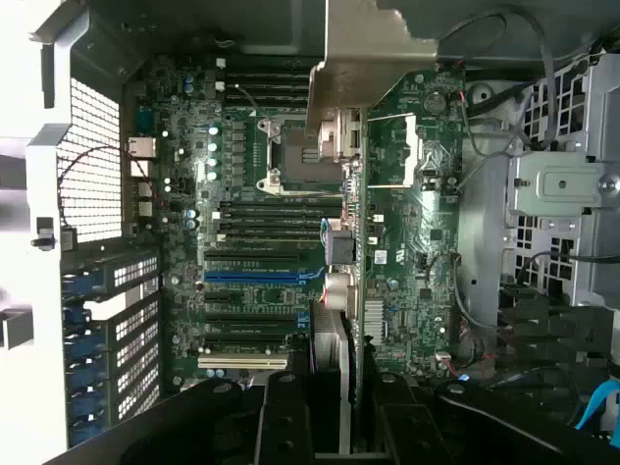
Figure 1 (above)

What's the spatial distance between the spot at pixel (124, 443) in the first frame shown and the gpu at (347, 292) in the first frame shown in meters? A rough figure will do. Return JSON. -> {"answer_m": 0.08}
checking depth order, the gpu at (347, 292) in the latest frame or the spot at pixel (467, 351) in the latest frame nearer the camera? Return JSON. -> {"answer": "gpu at (347, 292) in the latest frame"}
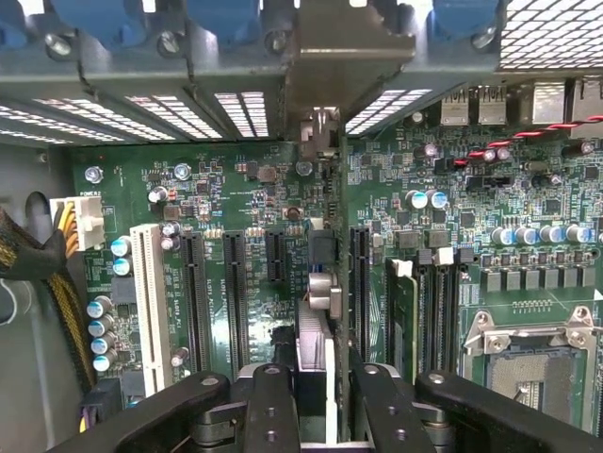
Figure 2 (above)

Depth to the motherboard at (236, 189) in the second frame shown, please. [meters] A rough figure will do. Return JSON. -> {"answer_m": 0.18}
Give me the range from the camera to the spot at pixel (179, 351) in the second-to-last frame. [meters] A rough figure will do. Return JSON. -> {"answer_m": 0.38}
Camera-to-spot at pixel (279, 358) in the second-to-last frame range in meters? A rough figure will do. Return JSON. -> {"answer_m": 0.37}
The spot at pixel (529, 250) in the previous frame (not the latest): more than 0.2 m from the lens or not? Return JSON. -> {"answer": true}
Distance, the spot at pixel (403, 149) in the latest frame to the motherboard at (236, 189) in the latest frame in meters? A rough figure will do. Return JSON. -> {"answer_m": 0.09}
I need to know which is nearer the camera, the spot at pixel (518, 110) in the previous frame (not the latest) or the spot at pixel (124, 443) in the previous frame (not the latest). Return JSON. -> {"answer": "spot at pixel (124, 443) in the previous frame (not the latest)"}
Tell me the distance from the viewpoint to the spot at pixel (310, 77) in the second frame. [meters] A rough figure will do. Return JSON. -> {"answer_m": 0.08}
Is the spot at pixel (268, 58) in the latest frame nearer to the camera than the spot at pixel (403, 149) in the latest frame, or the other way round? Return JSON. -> {"answer": "spot at pixel (268, 58) in the latest frame"}
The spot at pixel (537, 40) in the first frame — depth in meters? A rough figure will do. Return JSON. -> {"answer_m": 0.32}
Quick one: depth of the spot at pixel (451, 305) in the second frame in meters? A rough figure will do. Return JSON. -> {"answer_m": 0.19}
